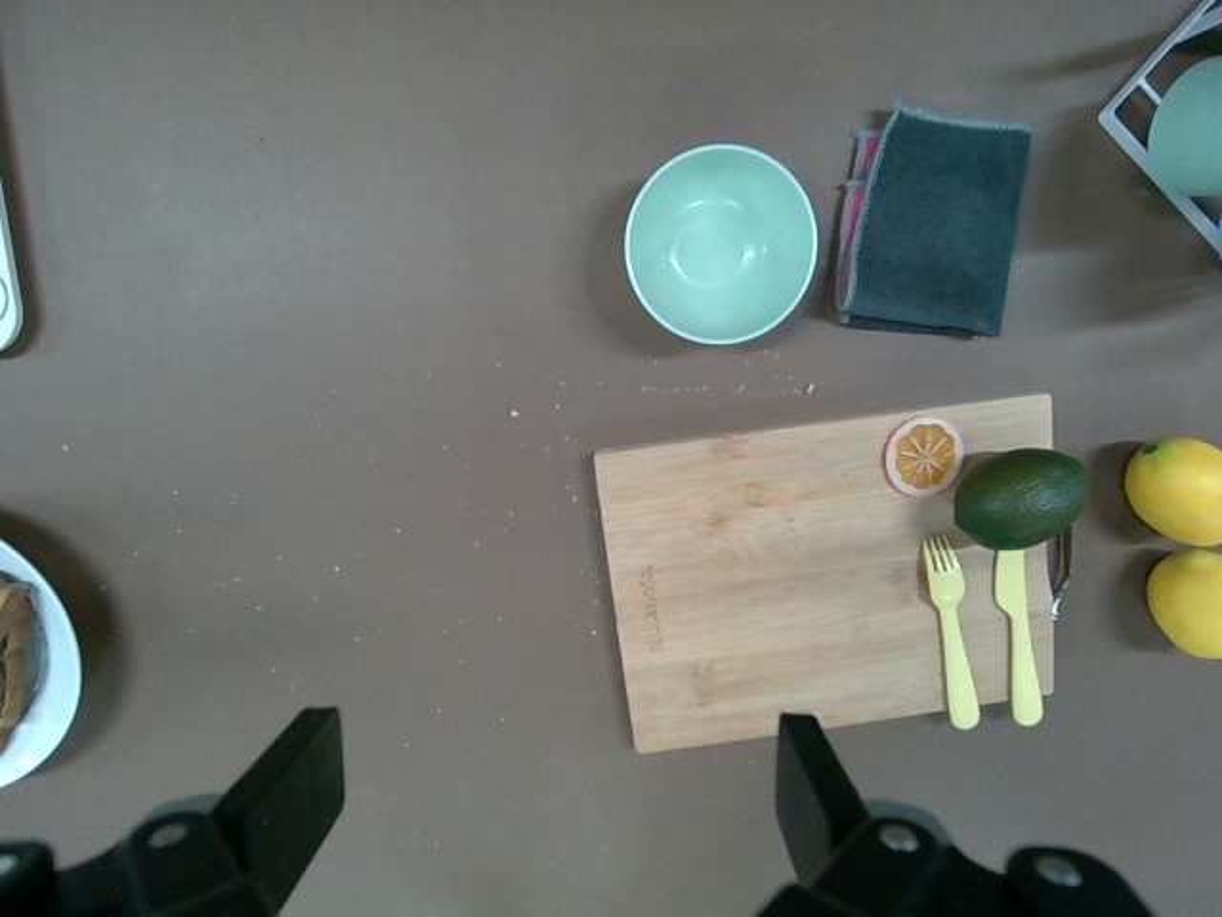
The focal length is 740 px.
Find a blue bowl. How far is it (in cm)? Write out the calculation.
Location: (722, 234)
Opposite edges: (720, 146), (720, 344)
Size in pixels = 344 − 146 = 198 px
Actual size ≈ 12.1 cm
Distance = focal length × actual size ÷ size in pixels = 740 × 12.1 ÷ 198 = 45.2 cm
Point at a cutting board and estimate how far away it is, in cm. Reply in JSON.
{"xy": [770, 593], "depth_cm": 54.2}
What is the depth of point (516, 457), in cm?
53.1
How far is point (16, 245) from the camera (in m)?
0.494
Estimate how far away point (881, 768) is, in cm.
58.6
